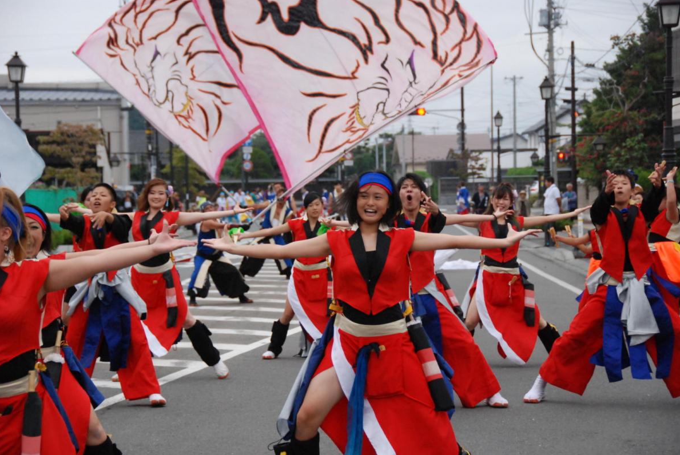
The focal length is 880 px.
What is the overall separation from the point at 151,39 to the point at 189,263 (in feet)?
55.4

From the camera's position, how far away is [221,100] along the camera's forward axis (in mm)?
7681

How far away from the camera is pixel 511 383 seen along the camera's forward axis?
8.26 metres

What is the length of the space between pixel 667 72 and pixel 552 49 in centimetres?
2729

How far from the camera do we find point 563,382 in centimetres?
720

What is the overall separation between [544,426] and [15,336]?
4.12 metres

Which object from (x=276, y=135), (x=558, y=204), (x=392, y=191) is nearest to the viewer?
(x=392, y=191)

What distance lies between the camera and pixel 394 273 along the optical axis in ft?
15.9

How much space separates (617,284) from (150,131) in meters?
39.5

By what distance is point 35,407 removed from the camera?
13.6 ft

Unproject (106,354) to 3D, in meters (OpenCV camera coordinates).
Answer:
(-1.98, 1.08, 7.48)

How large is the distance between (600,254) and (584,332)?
0.80 meters

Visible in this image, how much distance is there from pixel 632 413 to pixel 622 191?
1765 millimetres

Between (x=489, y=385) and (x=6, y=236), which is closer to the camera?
(x=6, y=236)

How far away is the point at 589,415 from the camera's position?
6.99 meters

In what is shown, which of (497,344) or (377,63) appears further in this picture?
(497,344)

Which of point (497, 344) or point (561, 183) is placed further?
point (561, 183)

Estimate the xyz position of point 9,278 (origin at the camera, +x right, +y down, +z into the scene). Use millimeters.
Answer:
(-1511, 231, 4038)

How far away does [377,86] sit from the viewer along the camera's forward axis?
6.80m

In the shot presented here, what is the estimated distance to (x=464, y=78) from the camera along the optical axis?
6.72 m

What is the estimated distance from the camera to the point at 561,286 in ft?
53.2

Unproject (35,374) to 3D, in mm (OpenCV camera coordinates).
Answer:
(-1447, 700, 4202)

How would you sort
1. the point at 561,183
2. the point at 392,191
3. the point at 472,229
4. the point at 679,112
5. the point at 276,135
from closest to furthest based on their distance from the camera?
the point at 392,191 → the point at 276,135 → the point at 679,112 → the point at 472,229 → the point at 561,183
